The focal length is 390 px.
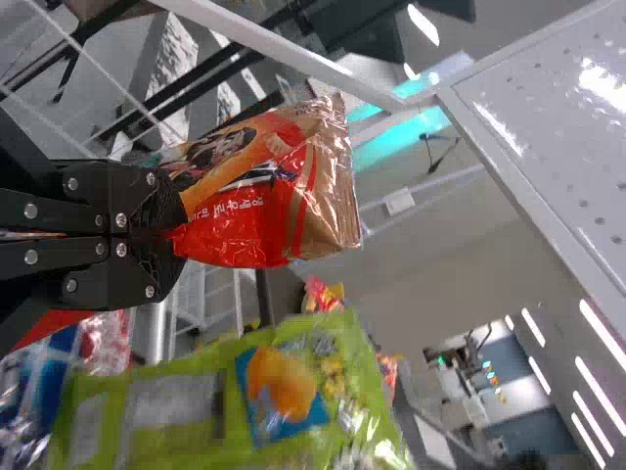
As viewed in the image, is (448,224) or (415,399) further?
(415,399)

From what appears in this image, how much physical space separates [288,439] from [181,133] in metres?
2.868

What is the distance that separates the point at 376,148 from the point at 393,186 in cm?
27.4

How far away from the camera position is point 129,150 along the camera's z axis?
210.0 cm

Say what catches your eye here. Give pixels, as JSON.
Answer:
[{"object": "orange bag", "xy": [275, 187]}]

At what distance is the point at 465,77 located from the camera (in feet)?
1.213

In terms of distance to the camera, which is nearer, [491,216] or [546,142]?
[546,142]

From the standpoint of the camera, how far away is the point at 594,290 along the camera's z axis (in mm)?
219

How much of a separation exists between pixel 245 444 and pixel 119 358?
0.541 feet

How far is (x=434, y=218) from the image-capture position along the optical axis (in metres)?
1.578

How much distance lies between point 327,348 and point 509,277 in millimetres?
1619

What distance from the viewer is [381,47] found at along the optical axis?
1715 millimetres

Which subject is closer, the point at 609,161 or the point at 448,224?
the point at 609,161

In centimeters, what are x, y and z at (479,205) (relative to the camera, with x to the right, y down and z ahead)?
(64.3, -10.9, 152.2)

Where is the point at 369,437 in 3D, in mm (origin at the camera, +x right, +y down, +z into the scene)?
(32, 125, 233)

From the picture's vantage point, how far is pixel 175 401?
24.4 cm

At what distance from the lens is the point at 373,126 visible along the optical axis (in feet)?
1.281

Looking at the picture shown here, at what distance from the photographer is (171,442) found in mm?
226
